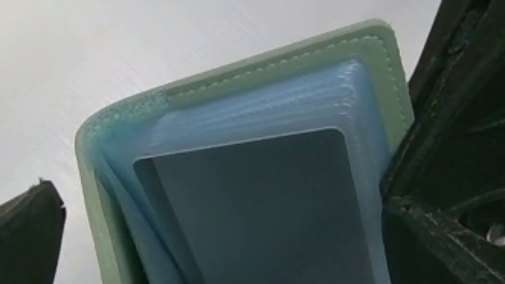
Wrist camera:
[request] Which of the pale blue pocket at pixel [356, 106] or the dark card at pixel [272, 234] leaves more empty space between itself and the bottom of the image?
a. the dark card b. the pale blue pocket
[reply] b
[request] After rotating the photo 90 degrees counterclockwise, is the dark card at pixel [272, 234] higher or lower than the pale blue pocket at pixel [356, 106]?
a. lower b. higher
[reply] a
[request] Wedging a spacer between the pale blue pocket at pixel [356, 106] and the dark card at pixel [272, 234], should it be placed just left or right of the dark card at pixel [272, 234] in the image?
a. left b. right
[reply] b
